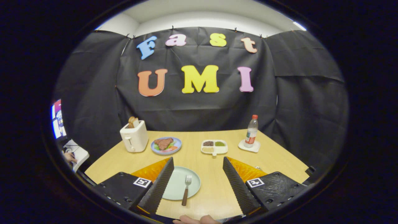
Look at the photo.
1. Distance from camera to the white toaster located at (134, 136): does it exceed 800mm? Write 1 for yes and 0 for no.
0
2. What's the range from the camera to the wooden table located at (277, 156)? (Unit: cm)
39
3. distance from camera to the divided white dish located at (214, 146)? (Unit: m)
0.56
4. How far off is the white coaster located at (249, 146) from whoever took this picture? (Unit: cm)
53
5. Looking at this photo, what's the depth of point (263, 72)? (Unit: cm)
84
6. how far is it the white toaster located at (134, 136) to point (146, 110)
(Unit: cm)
51
